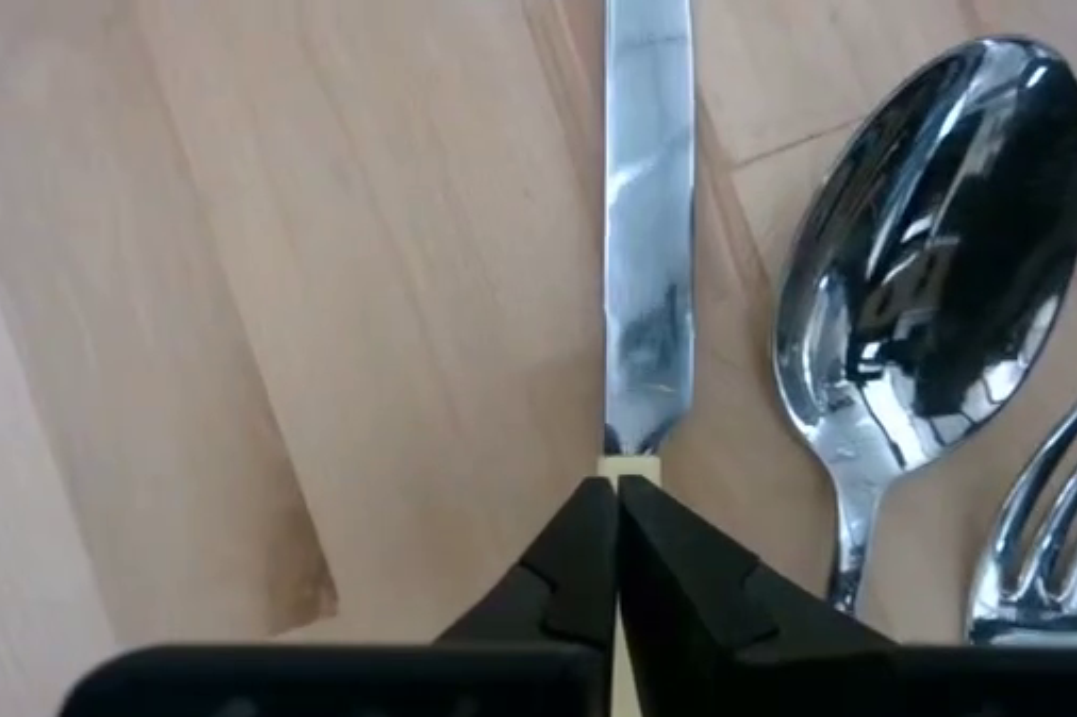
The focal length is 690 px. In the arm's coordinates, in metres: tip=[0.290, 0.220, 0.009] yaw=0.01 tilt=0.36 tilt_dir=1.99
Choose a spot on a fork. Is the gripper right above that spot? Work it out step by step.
Fork: pixel (1052, 605)
Going straight down, the gripper lands at: (616, 487)
Offset right in the image ≈ 0.072 m
Offset up in the image ≈ -0.019 m
Image right, in the arm's axes = (cos(yaw), sin(yaw)) = (cos(0.01), sin(0.01)) = (1.000, 0.010)
Image up, in the arm's axes = (-sin(yaw), cos(yaw)) = (-0.010, 1.000)
Move = offset right × image right + offset up × image up = 0.072 × (1.000, 0.010) + (-0.019) × (-0.010, 1.000) = (0.072, -0.018) m
Target = tip + move = (0.290, 0.220) + (0.072, -0.018) = (0.362, 0.202) m
Length of the move = √(0.072² + (-0.018)²) = 0.074 m
Lined up (within 0.02 m)? 0.074 ≥ 0.02, so no
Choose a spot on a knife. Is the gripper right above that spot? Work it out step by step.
Knife: pixel (645, 252)
Going straight down, the gripper lands at: (616, 487)
Offset right in the image ≈ 0.005 m
Offset up in the image ≈ 0.040 m
Image right, in the arm's axes = (cos(yaw), sin(yaw)) = (cos(0.01), sin(0.01)) = (1.000, 0.010)
Image up, in the arm's axes = (-sin(yaw), cos(yaw)) = (-0.010, 1.000)
Move = offset right × image right + offset up × image up = 0.005 × (1.000, 0.010) + 0.040 × (-0.010, 1.000) = (0.005, 0.040) m
Target = tip + move = (0.290, 0.220) + (0.005, 0.040) = (0.295, 0.260) m
Length of the move = √(0.005² + 0.040²) = 0.040 m
Lined up (within 0.02 m)? 0.040 ≥ 0.02, so no
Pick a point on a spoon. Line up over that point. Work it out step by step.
Spoon: pixel (933, 275)
Going straight down, the gripper lands at: (616, 487)
Offset right in the image ≈ 0.049 m
Offset up in the image ≈ 0.035 m
Image right, in the arm's axes = (cos(yaw), sin(yaw)) = (cos(0.01), sin(0.01)) = (1.000, 0.010)
Image up, in the arm's axes = (-sin(yaw), cos(yaw)) = (-0.010, 1.000)
Move = offset right × image right + offset up × image up = 0.049 × (1.000, 0.010) + 0.035 × (-0.010, 1.000) = (0.049, 0.035) m
Target = tip + move = (0.290, 0.220) + (0.049, 0.035) = (0.339, 0.255) m
Length of the move = √(0.049² + 0.035²) = 0.060 m
Lined up before the move (within 0.02 m)? 0.060 ≥ 0.02, so no
